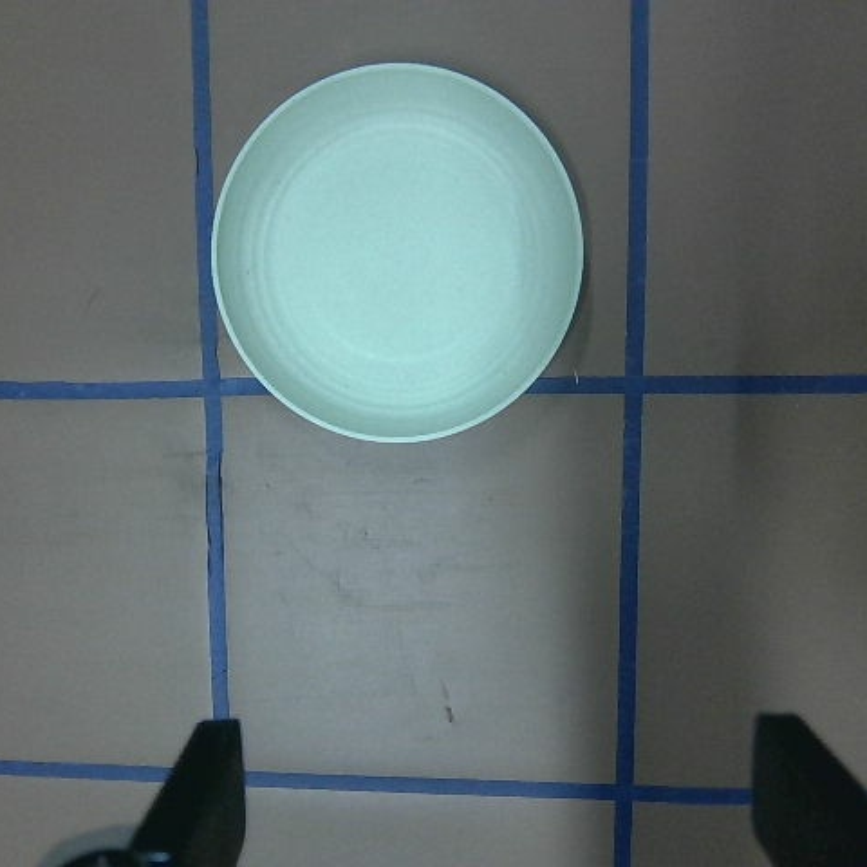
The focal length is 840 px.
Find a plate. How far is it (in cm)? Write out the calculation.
Pixel: (396, 244)
Opposite edges: (397, 64), (397, 439)
Size in the image = 439 − 64 = 375 px
Real size ≈ 19.9 cm
Depth = focal length × real size / size in the image = 840 × 19.9 / 375 = 44.6 cm
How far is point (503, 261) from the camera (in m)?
0.463
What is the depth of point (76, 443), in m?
0.499
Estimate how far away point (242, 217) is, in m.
0.461
